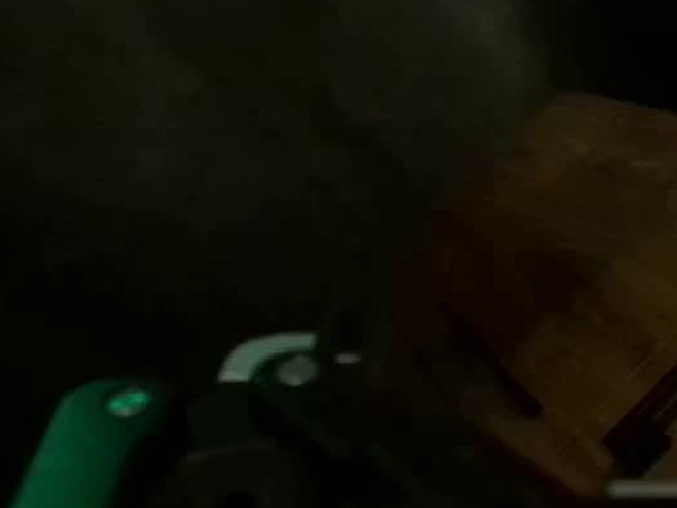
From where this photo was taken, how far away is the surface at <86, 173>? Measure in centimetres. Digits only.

119.7

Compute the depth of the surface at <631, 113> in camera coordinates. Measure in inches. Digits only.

38.8

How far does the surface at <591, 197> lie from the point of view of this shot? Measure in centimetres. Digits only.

90.6

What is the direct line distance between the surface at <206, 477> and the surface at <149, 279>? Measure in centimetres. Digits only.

114.9

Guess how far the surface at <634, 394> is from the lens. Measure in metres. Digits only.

0.638

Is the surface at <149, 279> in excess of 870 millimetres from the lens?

yes

